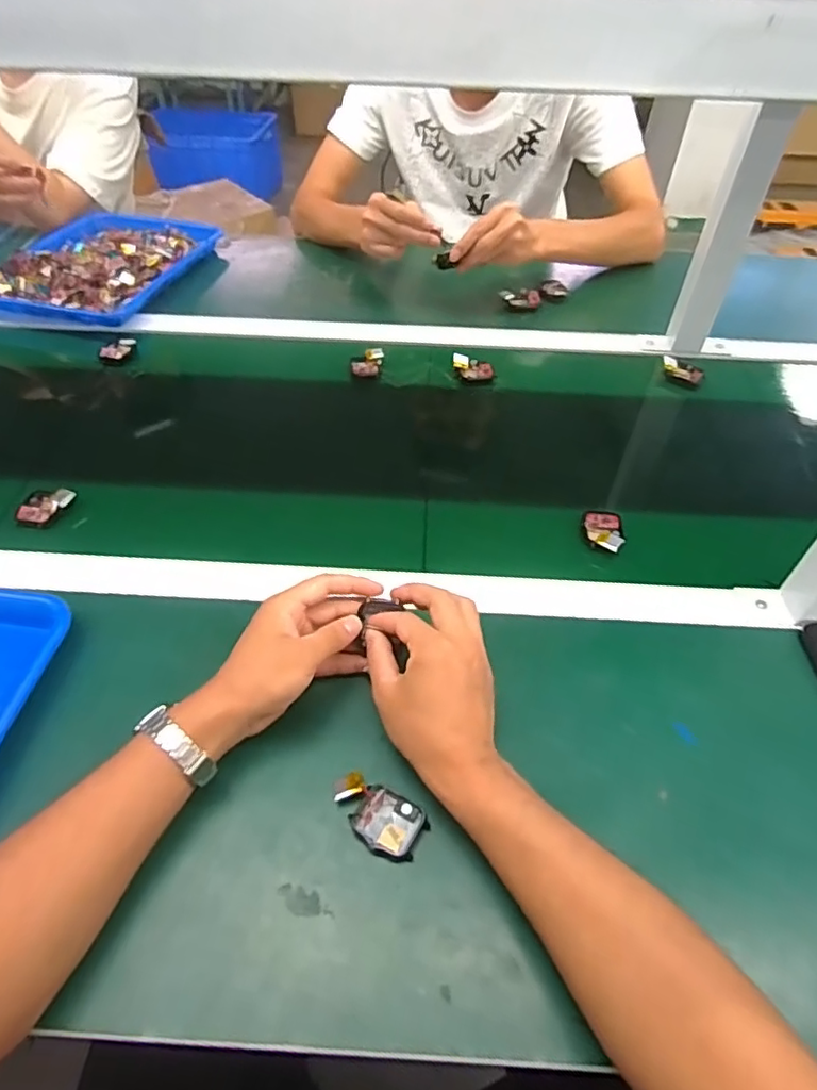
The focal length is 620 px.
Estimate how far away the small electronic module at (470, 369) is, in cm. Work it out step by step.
Edges: (451, 362), (495, 377)
Real size ~ 5.8 cm
Size in pixels = sqrt((495 - 451)**2 + (377 - 362)**2) = 46 px
Distance from the camera = focal length * real size / size in pixels = 620 * 5.8 / 46 = 78.2 cm
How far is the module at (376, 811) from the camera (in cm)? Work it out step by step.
Edges: (335, 794), (417, 840)
Real size ~ 6.4 cm
Size in pixels = sqrt((417 - 335)**2 + (840 - 794)**2) = 94 px
Distance from the camera = focal length * real size / size in pixels = 620 * 6.4 / 94 = 42.2 cm
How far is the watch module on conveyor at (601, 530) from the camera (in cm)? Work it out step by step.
Edges: (582, 533), (623, 533)
Real size ~ 3.9 cm
Size in pixels = 623 - 582 = 41 px
Distance from the camera = focal length * real size / size in pixels = 620 * 3.9 / 41 = 59.0 cm
